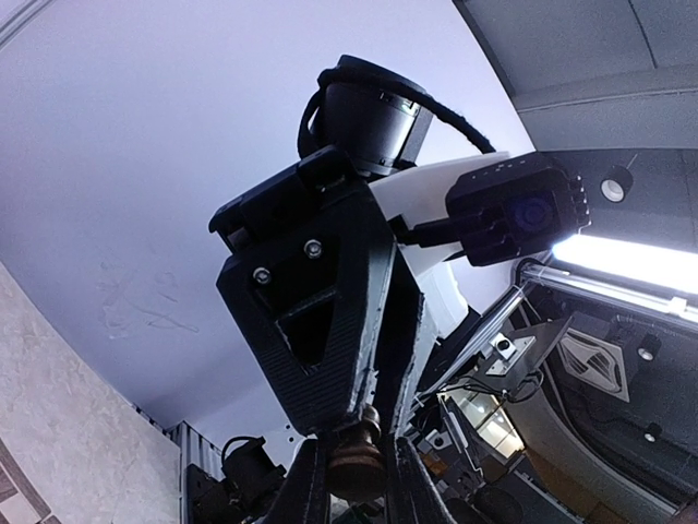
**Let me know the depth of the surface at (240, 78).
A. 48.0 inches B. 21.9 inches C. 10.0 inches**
B.

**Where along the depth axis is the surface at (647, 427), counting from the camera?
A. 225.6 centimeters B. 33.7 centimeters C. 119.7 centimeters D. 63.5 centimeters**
A.

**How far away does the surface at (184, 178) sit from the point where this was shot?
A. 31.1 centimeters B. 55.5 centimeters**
B.

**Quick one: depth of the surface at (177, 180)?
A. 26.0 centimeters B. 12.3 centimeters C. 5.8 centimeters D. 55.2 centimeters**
D.

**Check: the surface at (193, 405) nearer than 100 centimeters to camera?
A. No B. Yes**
B.

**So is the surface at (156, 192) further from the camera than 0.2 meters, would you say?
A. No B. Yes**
B.

